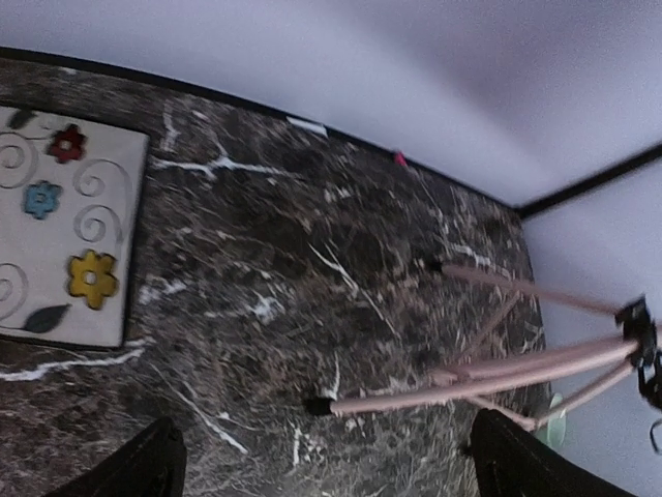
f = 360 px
Camera view: the floral coaster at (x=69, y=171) left or right of the gripper?
Left
From this vantage point, how far off is the floral coaster?
259 millimeters
To aim at the floral coaster, must I shift up or down in what my camera sees?
Up
